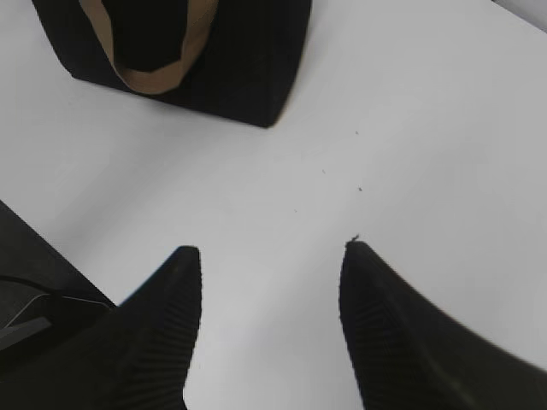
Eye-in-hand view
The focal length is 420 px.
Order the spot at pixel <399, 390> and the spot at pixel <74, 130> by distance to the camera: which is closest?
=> The spot at pixel <399, 390> is the nearer one.
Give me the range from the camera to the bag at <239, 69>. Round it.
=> The bag at <239, 69> sits about 38 cm away.
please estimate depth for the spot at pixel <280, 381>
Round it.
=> I'd say 40 cm.
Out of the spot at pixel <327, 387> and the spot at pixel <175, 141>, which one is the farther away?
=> I'd go with the spot at pixel <175, 141>.
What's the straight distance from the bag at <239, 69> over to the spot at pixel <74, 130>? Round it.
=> About 22 cm.
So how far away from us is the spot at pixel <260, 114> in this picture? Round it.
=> Approximately 44 cm.
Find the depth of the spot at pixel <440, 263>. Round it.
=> About 42 cm from the camera.
